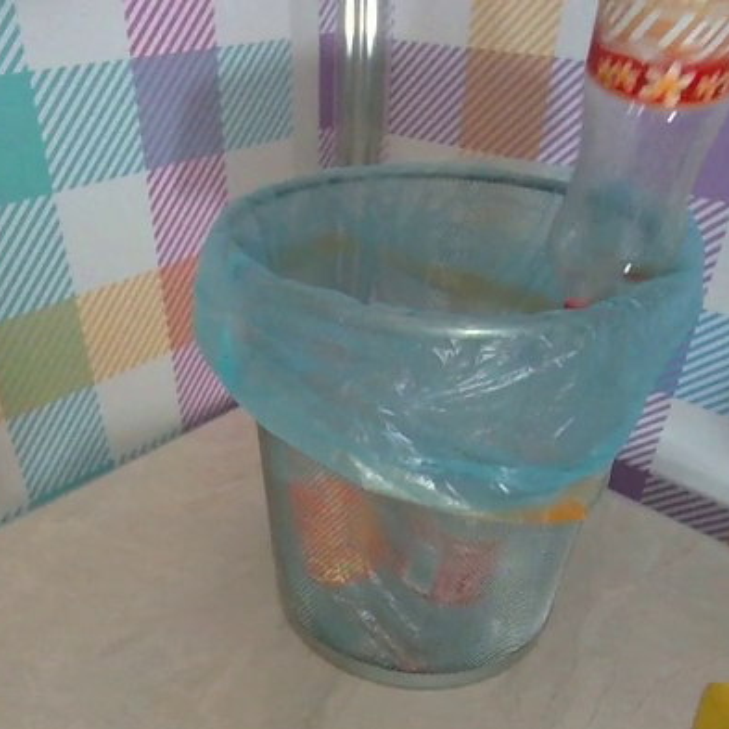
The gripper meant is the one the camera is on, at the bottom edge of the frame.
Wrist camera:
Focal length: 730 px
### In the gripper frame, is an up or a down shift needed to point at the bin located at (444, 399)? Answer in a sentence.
It's down in the gripper's frame.

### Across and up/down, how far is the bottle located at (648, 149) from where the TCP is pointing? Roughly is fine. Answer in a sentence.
Correction is 134 mm right and 52 mm up.

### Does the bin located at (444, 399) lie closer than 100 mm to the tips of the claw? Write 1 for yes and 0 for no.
0

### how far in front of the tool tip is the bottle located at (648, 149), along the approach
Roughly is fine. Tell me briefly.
251 mm or so.

